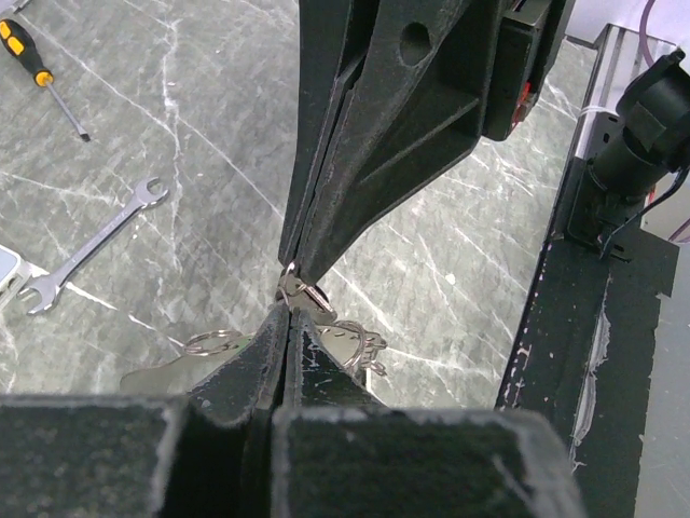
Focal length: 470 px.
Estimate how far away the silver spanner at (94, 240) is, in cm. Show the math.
Real size ≈ 15.7 cm
Edge pixels: (37, 296), (159, 180)
Size in pixels = √((159 - 37)² + (296 - 180)²) = 168 px
Depth = focal length × real size / size in pixels = 470 × 15.7 / 168 = 43.9 cm
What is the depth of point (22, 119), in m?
0.504
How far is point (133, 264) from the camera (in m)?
0.432
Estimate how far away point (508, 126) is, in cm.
15.5
